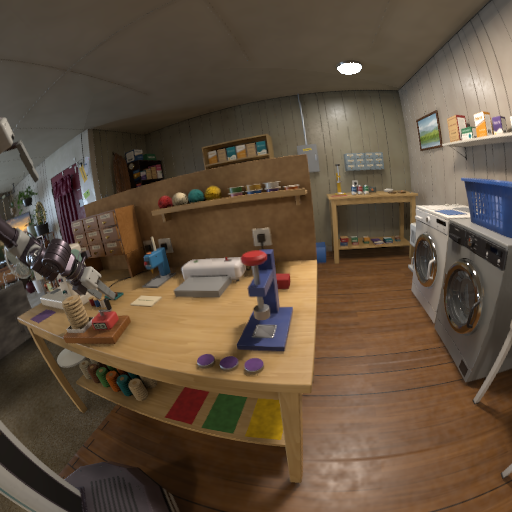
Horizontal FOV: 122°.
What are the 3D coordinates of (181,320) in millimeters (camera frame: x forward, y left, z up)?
(740, 244, -211)

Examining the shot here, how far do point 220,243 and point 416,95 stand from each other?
304.6 centimetres

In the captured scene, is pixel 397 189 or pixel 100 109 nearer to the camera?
pixel 100 109

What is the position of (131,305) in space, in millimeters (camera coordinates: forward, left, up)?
(886, 516, -205)

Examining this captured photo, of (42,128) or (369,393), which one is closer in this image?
(369,393)

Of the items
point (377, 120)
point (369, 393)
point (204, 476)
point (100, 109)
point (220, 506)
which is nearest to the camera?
point (220, 506)

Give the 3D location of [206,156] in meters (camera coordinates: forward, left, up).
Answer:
(3.352, 0.747, 1.501)

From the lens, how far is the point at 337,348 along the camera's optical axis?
153.1 cm

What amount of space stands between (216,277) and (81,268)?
0.554 m

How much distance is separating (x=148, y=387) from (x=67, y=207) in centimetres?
341.7

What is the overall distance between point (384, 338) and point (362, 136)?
2790 mm

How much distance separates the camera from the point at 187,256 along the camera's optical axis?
50.24 inches

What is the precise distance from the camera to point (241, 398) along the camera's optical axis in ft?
3.269

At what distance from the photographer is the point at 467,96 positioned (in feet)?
3.696

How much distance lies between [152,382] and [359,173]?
3.449 meters

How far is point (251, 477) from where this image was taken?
740 mm

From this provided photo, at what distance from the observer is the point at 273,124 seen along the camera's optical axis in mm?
3174

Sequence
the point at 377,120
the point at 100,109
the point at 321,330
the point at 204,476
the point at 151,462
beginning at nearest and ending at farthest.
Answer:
1. the point at 204,476
2. the point at 151,462
3. the point at 321,330
4. the point at 100,109
5. the point at 377,120

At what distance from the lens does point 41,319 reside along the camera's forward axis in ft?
2.625

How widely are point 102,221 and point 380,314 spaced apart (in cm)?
213.9

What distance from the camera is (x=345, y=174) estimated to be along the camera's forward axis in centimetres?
317.3

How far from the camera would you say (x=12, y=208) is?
3127 mm

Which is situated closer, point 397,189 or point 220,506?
point 220,506
